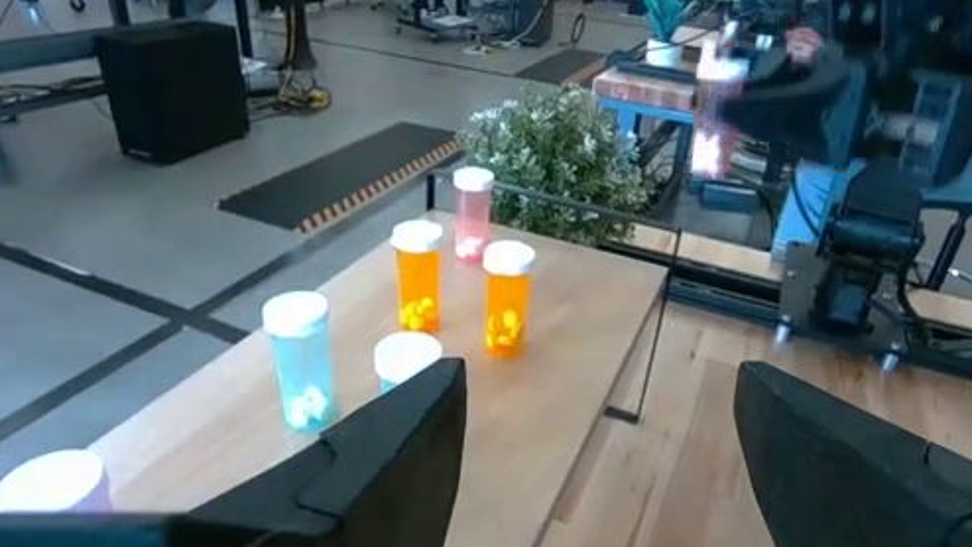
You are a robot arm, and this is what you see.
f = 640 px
1. Are my finger tips less than 10in off from the pink bottle @ (475,178)? Write 1 for yes and 0 for no.
0
2. Would a 13in advance of the TCP along its approach vector fall short of the white cap @ (296,311)? Write 1 for yes and 0 for no.
0
3. How much lateral travel brings the tool tip in line with the white cap @ (296,311)? In inches, please. No need to be exact.
left by 5
